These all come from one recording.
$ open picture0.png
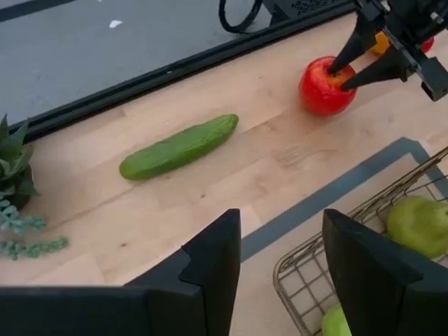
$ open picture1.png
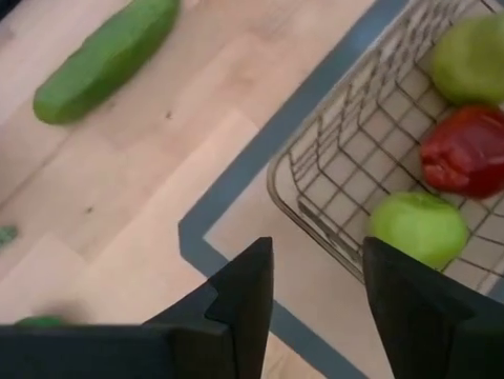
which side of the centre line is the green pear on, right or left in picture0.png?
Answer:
Right
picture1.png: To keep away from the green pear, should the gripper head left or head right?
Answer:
Left
